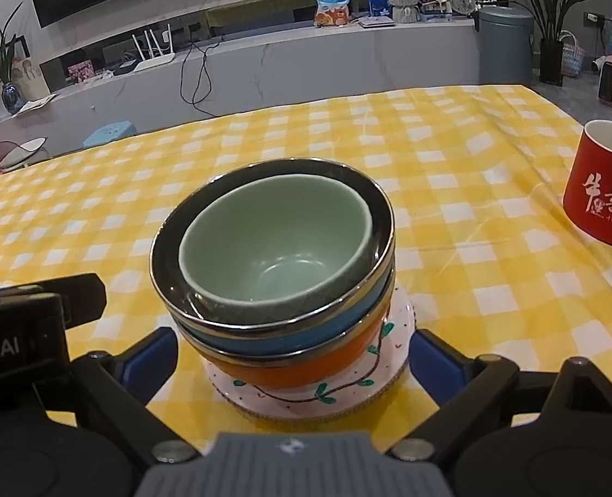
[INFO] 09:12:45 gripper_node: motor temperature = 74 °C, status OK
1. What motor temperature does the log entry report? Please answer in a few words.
74 °C
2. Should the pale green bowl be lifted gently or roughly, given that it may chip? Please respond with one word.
Gently
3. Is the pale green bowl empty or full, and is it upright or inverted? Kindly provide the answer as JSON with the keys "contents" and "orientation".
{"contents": "empty", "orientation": "upright"}
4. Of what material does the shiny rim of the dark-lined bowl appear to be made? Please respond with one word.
Metal
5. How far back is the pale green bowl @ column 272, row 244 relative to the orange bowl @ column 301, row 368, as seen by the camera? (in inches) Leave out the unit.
2.0
